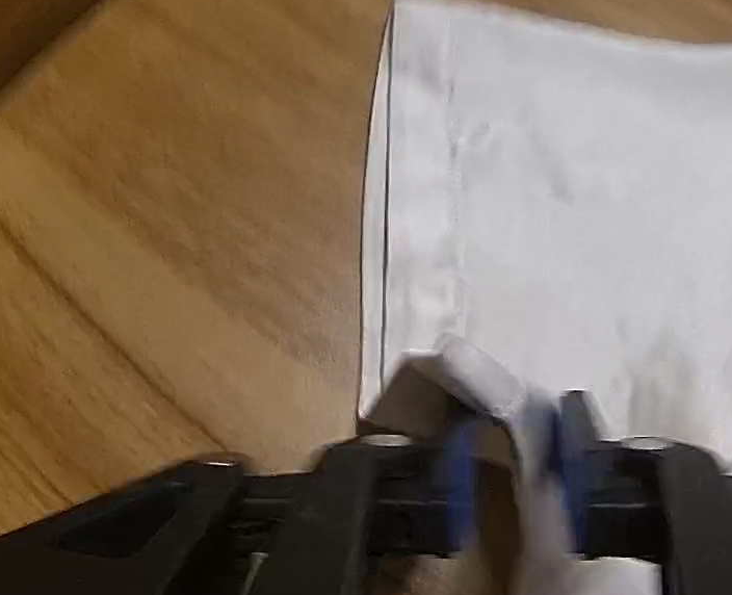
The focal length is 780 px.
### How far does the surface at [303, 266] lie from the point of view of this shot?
19 centimetres

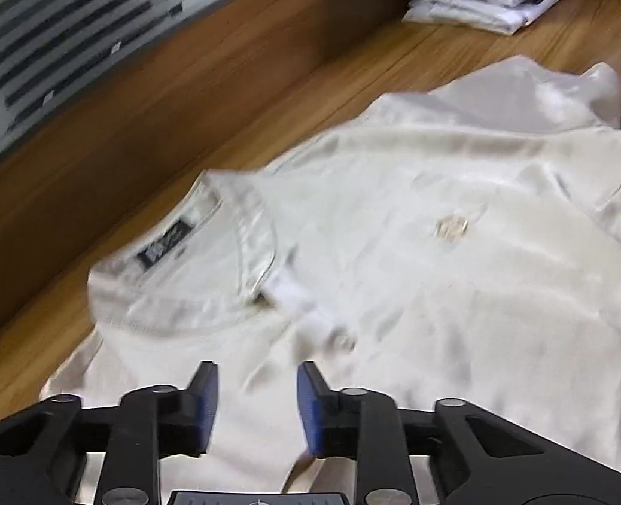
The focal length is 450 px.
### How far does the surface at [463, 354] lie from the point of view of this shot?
19 centimetres

